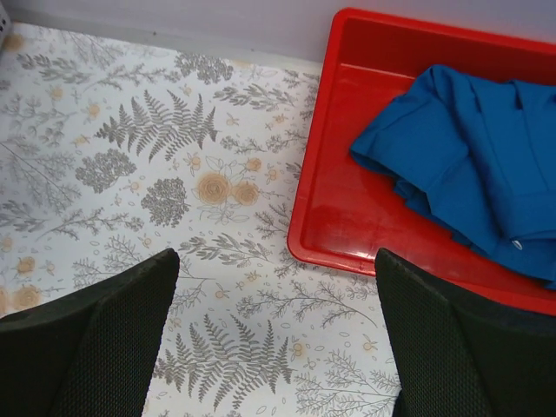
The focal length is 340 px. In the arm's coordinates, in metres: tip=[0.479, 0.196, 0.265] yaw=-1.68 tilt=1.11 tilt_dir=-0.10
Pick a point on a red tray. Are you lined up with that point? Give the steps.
Red tray: at (350, 215)
Spot straight below the gripper: (279, 279)
Gap right in the image ≈ 0.085 m
Gap up in the image ≈ 0.077 m
Image right, in the arm's axes = (cos(yaw), sin(yaw)) = (cos(-1.68), sin(-1.68)) = (-0.109, -0.994)
Image up, in the arm's axes = (-sin(yaw), cos(yaw)) = (0.994, -0.109)
Move = gap right × image right + gap up × image up = 0.085 × (-0.109, -0.994) + 0.077 × (0.994, -0.109) = (0.067, -0.093) m
Goal = tip + move = (0.479, 0.196) + (0.067, -0.093) = (0.546, 0.103) m
Length of the move = √(0.067² + (-0.093)²) = 0.115 m
Lined up (within 0.02 m)? 0.115 ≥ 0.02, so no
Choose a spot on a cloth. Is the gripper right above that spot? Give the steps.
Cloth: at (466, 142)
Spot straight below the gripper: (279, 279)
Gap right in the image ≈ 0.217 m
Gap up in the image ≈ 0.157 m
Image right, in the arm's axes = (cos(yaw), sin(yaw)) = (cos(-1.68), sin(-1.68)) = (-0.109, -0.994)
Image up, in the arm's axes = (-sin(yaw), cos(yaw)) = (0.994, -0.109)
Move = gap right × image right + gap up × image up = 0.217 × (-0.109, -0.994) + 0.157 × (0.994, -0.109) = (0.132, -0.233) m
Goal = tip + move = (0.479, 0.196) + (0.132, -0.233) = (0.611, -0.037) m
Length of the move = √(0.132² + (-0.233)²) = 0.268 m
Lined up (within 0.02 m)? 0.268 ≥ 0.02, so no
